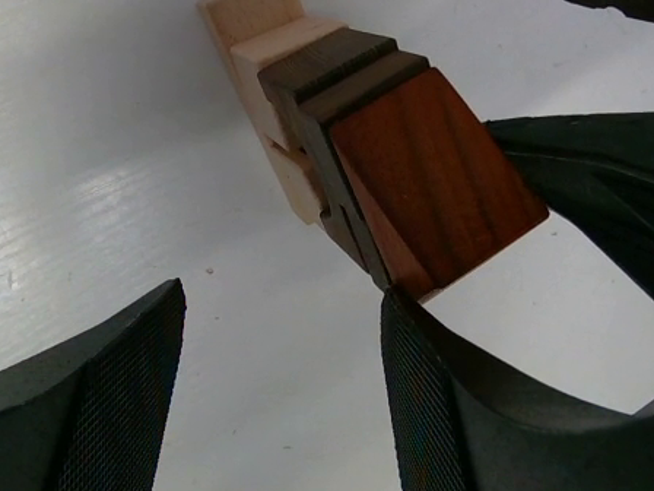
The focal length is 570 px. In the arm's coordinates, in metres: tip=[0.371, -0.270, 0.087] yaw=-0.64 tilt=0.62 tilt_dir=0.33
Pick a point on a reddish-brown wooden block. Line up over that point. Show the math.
Reddish-brown wooden block: at (441, 196)
Spot straight below the gripper: (209, 197)
Gap right in the picture ≈ 0.025 m
Gap up in the picture ≈ 0.034 m
Picture right, in the arm's axes = (cos(yaw), sin(yaw)) = (cos(-0.64), sin(-0.64)) = (0.802, -0.597)
Picture up, in the arm's axes = (-sin(yaw), cos(yaw)) = (0.597, 0.802)
Move = gap right · picture right + gap up · picture up = 0.025 · (0.802, -0.597) + 0.034 · (0.597, 0.802) = (0.040, 0.012) m
Goal = tip + move = (0.371, -0.270) + (0.040, 0.012) = (0.411, -0.258) m
Length of the move = √(0.040² + 0.012²) = 0.042 m
Lined up before the move (within 0.02 m)? 0.042 ≥ 0.02, so no
